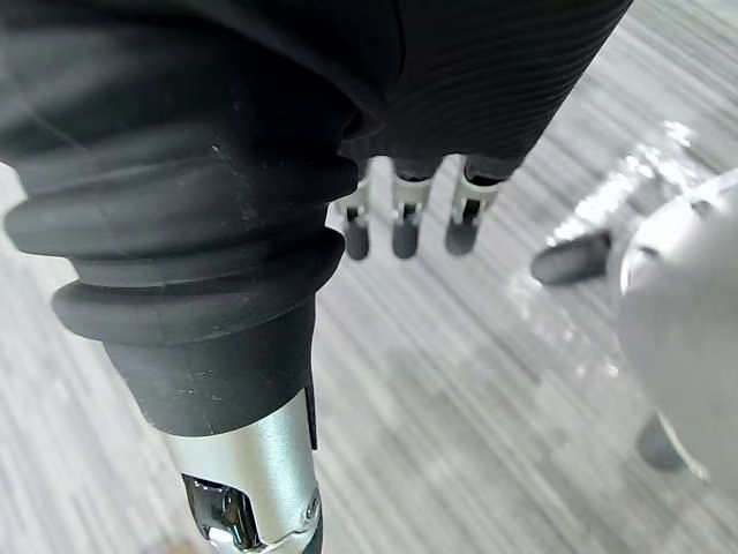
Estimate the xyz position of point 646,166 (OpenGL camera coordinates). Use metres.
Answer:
(0.421, 0.182, -0.508)

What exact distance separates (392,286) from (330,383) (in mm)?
237

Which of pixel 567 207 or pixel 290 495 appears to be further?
pixel 567 207

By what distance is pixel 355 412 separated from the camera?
2.251ft

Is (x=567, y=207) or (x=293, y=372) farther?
(x=567, y=207)

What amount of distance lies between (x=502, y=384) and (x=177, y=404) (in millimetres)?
596

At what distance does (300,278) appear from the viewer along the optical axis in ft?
0.218

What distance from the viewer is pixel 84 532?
97.8 centimetres

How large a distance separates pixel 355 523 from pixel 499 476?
0.308 meters

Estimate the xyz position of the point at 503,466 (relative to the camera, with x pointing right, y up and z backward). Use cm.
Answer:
(24.1, -29.6, -58.6)

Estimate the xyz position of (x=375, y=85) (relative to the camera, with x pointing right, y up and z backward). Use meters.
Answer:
(0.002, 0.032, -0.055)

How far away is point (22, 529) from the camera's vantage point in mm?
1123

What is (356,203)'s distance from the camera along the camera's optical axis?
14.0cm

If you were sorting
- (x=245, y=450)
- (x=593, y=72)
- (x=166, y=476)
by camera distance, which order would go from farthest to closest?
(x=166, y=476) > (x=593, y=72) > (x=245, y=450)

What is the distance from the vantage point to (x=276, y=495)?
8.4 cm

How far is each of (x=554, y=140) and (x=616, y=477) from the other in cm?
53.1

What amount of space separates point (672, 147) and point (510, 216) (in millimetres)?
234

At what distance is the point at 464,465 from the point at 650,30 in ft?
2.439

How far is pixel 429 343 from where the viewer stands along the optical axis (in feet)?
2.055

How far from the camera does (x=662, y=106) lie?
0.500 metres

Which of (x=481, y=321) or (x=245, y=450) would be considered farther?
(x=481, y=321)

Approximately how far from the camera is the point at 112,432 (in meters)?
0.950

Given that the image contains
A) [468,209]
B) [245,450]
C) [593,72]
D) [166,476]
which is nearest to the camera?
[245,450]
